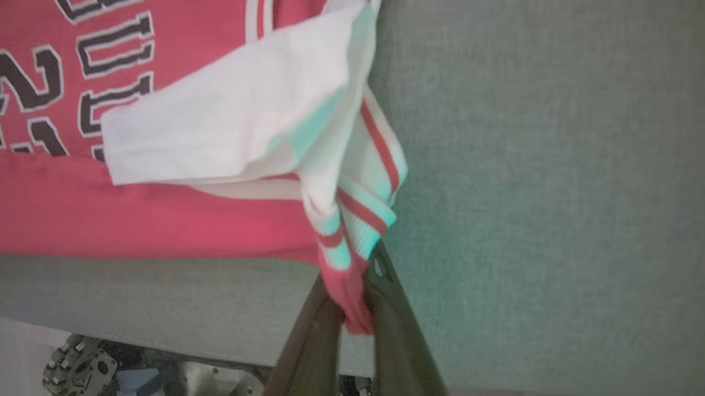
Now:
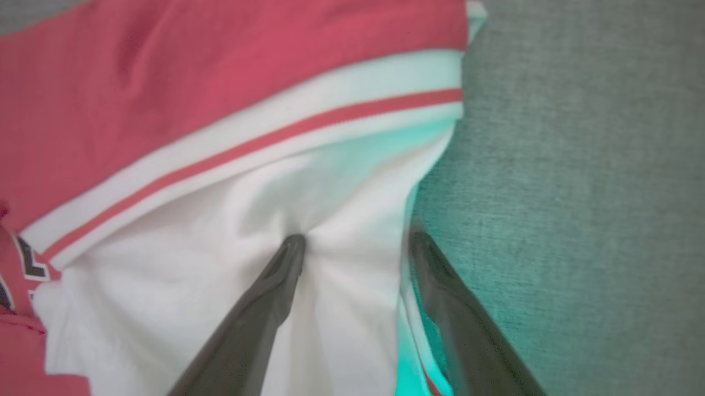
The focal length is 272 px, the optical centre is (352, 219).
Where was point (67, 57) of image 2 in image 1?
out of view
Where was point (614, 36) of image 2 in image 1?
out of view
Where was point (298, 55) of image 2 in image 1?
out of view
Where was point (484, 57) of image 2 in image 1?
out of view
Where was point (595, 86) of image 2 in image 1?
out of view
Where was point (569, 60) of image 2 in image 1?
out of view
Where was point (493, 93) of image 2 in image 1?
out of view
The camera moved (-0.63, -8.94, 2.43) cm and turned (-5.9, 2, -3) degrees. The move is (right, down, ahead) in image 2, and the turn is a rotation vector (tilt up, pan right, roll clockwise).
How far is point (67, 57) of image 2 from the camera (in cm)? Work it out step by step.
Match in image 1: out of view, so can't triangulate
Depth ≈ 8.5 cm
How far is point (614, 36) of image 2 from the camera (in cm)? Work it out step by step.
Match in image 1: out of view, so can't triangulate
Depth ≈ 7.7 cm
